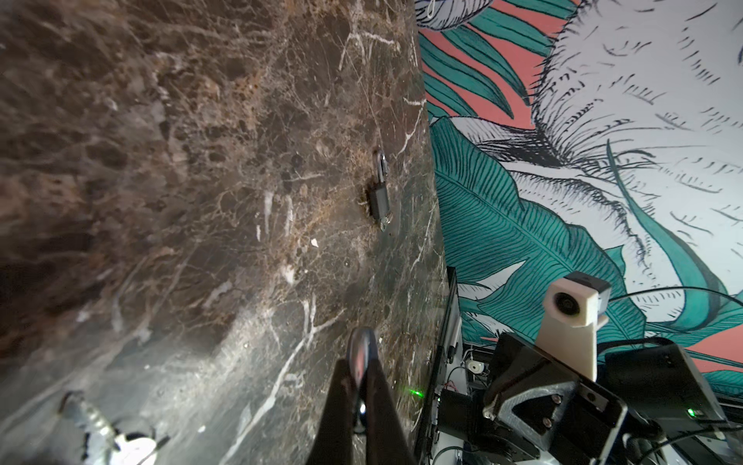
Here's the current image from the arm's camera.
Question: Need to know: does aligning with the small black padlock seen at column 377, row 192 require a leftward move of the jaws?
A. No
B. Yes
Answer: A. No

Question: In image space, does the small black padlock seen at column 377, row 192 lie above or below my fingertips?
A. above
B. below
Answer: A. above

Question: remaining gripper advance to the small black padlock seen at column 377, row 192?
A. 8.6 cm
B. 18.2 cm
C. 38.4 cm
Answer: B. 18.2 cm

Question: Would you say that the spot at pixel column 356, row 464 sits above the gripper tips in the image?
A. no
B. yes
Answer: A. no

